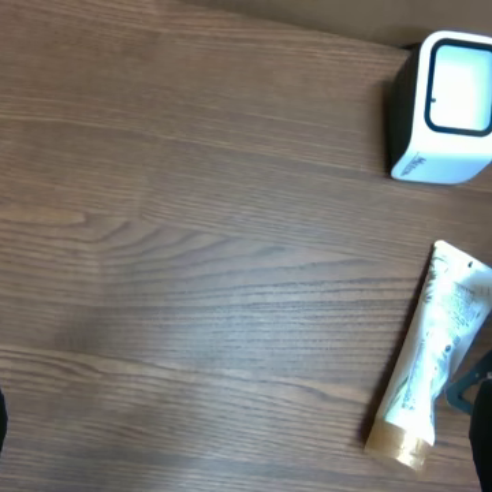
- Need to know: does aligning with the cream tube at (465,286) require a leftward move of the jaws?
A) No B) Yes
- A
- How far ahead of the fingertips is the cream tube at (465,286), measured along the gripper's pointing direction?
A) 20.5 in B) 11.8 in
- B
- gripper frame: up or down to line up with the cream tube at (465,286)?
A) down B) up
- A
